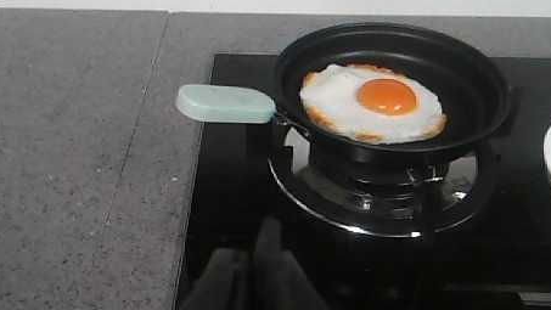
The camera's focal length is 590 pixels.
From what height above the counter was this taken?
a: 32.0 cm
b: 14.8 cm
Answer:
a
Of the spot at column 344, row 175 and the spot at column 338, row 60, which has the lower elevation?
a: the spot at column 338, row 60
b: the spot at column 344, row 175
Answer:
b
